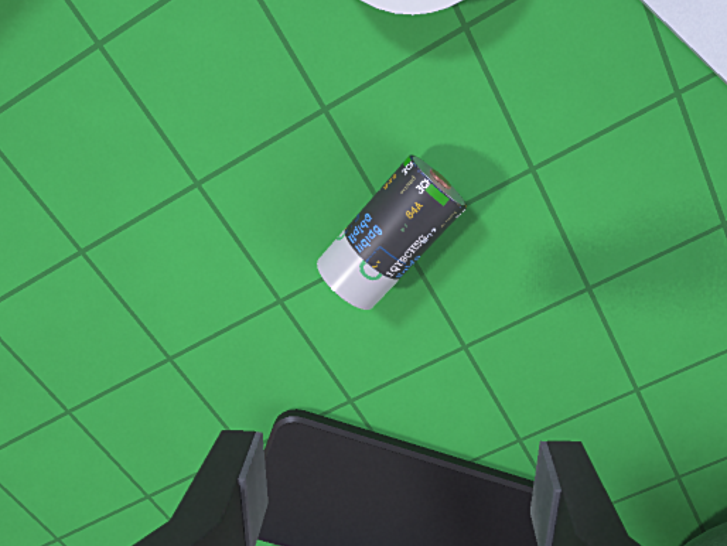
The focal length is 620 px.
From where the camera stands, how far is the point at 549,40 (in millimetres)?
200

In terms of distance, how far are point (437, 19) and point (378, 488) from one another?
0.617 ft

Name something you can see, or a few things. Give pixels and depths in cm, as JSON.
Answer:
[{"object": "battery", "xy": [391, 234], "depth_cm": 20.2}, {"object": "phone", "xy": [400, 511], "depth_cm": 27.2}]

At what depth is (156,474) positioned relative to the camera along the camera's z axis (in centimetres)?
28.0

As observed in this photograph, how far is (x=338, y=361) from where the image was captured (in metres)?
0.25

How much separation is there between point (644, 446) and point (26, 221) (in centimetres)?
26.4

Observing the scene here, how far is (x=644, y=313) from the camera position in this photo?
0.24 meters

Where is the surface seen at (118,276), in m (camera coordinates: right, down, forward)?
(-0.093, 0.001, 0.241)

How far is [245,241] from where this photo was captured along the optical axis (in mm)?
233

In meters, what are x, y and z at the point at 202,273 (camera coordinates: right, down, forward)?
(-0.061, 0.000, 0.239)

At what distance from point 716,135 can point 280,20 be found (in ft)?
0.50

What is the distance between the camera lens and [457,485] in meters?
0.27

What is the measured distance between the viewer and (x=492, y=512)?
0.27 meters

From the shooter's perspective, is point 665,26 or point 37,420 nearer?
point 665,26

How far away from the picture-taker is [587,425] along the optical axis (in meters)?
0.26

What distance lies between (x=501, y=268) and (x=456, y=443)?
84 millimetres
